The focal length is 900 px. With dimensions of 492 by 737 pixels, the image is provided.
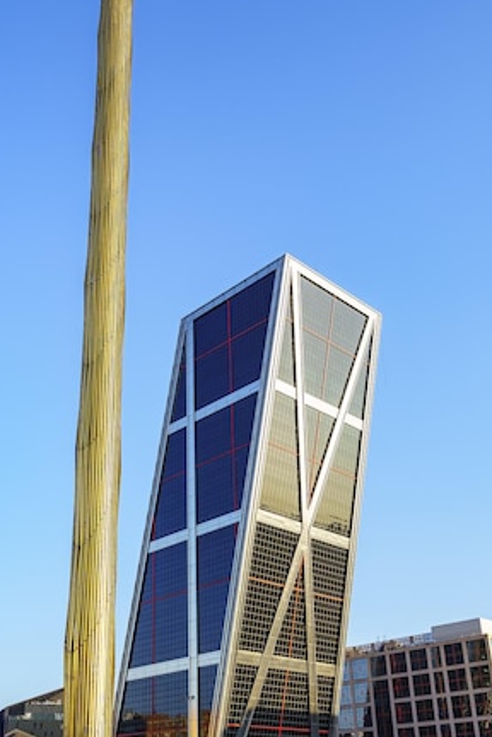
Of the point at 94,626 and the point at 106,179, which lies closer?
the point at 94,626

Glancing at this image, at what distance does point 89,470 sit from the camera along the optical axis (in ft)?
203

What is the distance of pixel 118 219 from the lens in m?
70.1

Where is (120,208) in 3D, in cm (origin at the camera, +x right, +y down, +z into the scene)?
(-981, -1242, 7062)

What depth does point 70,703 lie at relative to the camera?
56.4 m

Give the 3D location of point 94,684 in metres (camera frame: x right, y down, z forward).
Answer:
(-9.70, 20.31, 56.05)

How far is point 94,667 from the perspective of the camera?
56399mm

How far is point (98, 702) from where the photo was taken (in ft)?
183

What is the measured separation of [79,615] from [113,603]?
263cm

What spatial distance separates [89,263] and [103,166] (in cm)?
838

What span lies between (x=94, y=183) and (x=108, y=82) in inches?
336

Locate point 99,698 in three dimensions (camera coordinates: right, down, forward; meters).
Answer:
(-9.37, 21.18, 56.00)

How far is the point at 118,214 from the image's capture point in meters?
70.2

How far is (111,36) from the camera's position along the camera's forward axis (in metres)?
74.4

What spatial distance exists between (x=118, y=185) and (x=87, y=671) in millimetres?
36951

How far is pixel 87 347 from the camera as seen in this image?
6639cm

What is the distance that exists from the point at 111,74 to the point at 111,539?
37649mm

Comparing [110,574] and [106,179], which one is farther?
[106,179]

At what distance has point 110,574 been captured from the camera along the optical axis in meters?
59.4

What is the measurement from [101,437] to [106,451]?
3.56 feet
